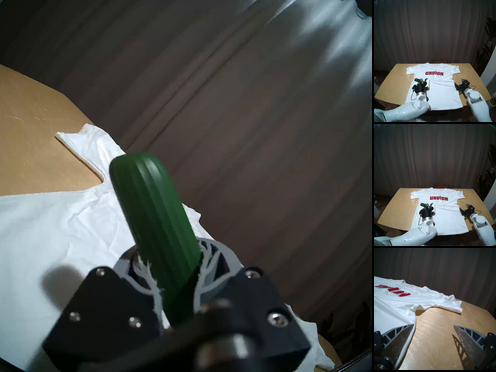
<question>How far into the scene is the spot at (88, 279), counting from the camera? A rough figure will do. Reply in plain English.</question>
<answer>Measured from the camera, the spot at (88, 279) is 7cm away.</answer>
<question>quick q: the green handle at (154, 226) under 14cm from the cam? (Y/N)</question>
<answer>Y</answer>
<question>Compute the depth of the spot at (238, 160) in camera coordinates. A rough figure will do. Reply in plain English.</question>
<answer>Looking through the camera, the spot at (238, 160) is about 102cm away.</answer>
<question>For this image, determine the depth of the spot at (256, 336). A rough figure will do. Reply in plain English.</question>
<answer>Measured from the camera, the spot at (256, 336) is 5cm away.</answer>
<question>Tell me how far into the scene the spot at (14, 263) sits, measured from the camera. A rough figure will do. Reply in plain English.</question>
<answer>The z-distance from the camera to the spot at (14, 263) is 9cm.</answer>
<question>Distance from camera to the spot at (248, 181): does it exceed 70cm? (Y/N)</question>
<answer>Y</answer>
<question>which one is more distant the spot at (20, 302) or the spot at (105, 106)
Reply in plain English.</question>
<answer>Of the pair the spot at (20, 302) and the spot at (105, 106), the one farther out is the spot at (105, 106).</answer>
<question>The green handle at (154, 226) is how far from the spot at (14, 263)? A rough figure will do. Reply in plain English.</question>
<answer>As the crow flies, the spot at (14, 263) to the green handle at (154, 226) is 9cm.</answer>
